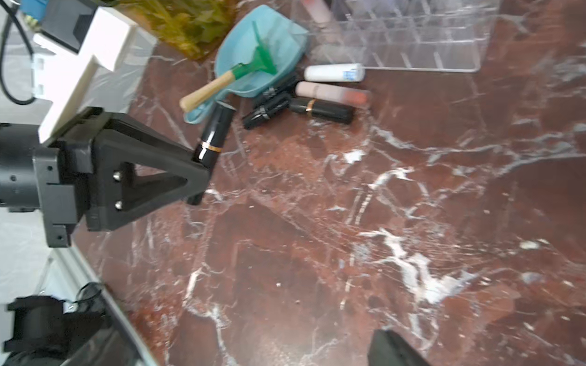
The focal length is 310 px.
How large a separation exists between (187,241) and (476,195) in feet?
1.176

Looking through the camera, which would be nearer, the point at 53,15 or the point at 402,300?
the point at 53,15

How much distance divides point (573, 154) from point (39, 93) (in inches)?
15.22

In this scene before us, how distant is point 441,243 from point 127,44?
0.288 metres

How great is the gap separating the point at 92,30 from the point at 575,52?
0.362 meters

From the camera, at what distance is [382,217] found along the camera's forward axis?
0.328 m

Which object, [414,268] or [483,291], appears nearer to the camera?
[483,291]

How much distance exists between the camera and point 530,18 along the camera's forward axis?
0.307 metres

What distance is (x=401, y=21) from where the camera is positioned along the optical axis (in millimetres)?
363

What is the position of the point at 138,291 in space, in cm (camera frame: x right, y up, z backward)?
(-25.2, -16.3, -48.6)

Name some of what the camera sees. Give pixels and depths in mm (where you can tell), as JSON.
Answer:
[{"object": "teal scoop", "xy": [243, 41], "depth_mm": 496}, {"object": "clear organizer", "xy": [437, 41]}]

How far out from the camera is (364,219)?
1.102 feet

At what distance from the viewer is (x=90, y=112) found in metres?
0.227

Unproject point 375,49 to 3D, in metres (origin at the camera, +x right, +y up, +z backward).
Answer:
(0.091, 0.143, -0.371)

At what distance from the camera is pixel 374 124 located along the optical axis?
355 mm

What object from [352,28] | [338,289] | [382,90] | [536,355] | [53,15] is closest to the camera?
[53,15]

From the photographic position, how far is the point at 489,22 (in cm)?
32.2

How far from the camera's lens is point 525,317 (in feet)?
0.865
